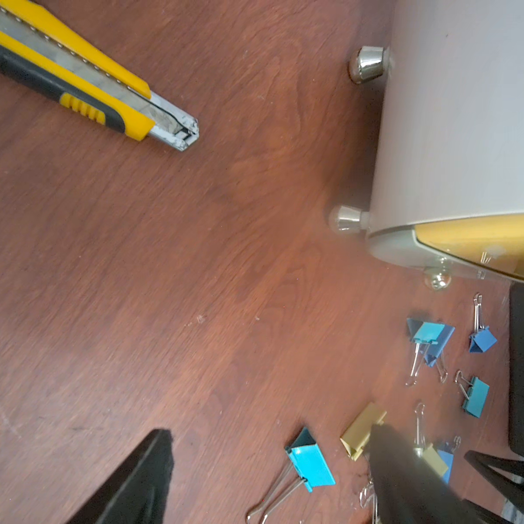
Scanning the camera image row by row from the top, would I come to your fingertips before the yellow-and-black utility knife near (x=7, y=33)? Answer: No.
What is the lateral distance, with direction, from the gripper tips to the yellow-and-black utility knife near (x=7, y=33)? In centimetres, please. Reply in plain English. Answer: Lining my fingers up with the yellow-and-black utility knife near (x=7, y=33) takes a sideways move of 11.2cm to the left.
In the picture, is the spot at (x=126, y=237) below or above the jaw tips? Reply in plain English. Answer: In the picture, the spot at (x=126, y=237) is above the jaw tips.
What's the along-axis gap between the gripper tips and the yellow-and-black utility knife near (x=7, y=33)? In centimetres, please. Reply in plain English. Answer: The forward offset of the yellow-and-black utility knife near (x=7, y=33) from the gripper's fingertips along the tool axis is 9.0cm.
